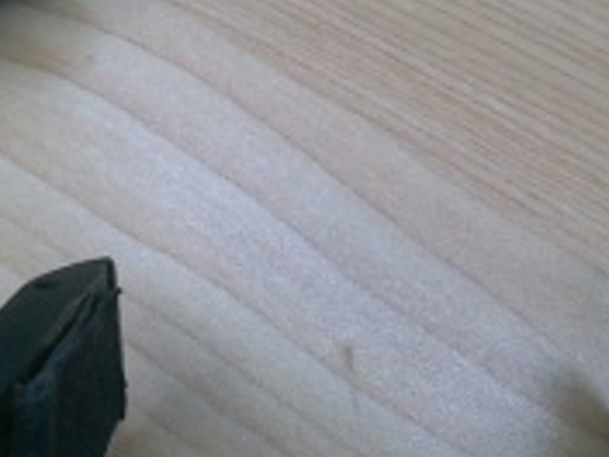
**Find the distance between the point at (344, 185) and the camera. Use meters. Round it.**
Depth: 0.13 m.

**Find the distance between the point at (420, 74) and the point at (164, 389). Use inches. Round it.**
Just about 3 in.

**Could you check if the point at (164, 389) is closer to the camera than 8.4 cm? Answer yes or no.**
no

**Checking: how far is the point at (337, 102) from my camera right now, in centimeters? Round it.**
About 14 cm.

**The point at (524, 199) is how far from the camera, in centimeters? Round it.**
13 cm, roughly.

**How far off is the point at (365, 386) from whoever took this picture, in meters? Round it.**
It's 0.11 m away.

